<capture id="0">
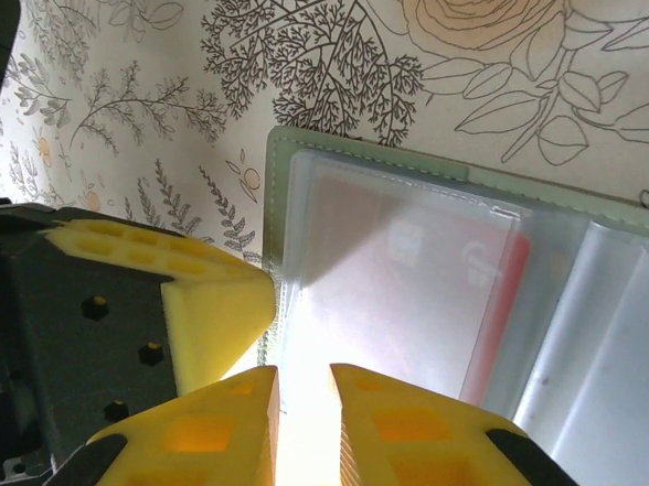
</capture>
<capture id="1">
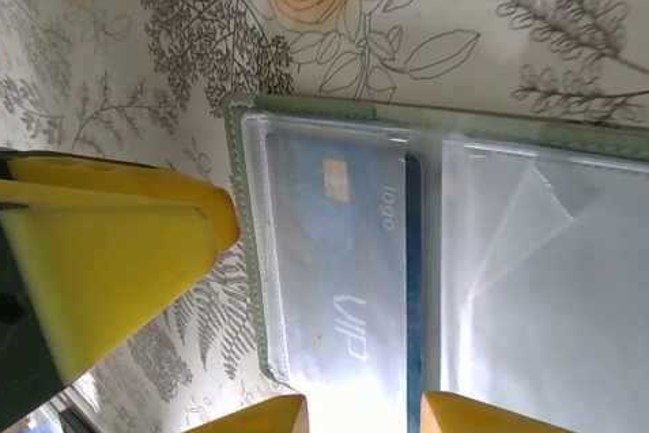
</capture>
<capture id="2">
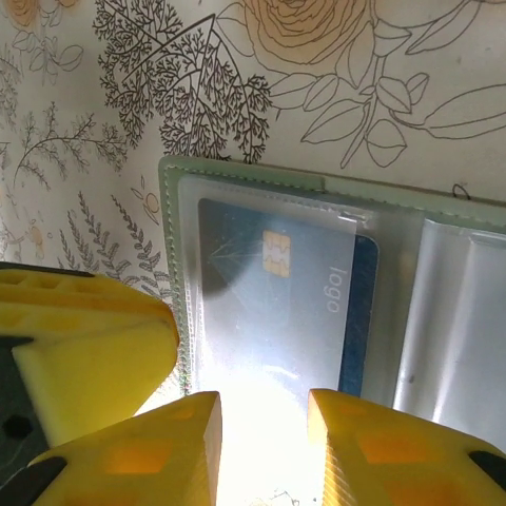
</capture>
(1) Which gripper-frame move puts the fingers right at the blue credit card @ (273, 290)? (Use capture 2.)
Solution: right 0.3 centimeters; up 1.3 centimeters; forward 3.1 centimeters
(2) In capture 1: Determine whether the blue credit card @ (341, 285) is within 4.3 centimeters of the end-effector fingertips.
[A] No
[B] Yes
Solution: [A]
